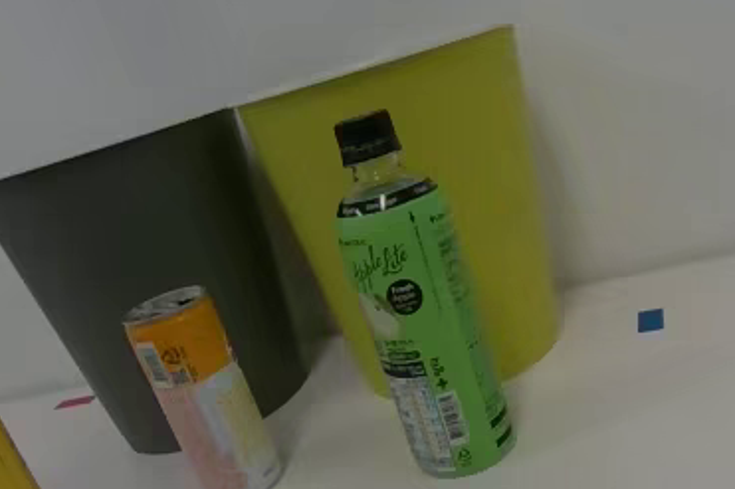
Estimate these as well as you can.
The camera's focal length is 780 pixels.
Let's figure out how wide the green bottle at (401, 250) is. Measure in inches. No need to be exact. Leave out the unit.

2

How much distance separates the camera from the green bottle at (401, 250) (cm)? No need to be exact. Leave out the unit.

40

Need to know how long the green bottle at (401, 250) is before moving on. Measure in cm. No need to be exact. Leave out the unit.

21

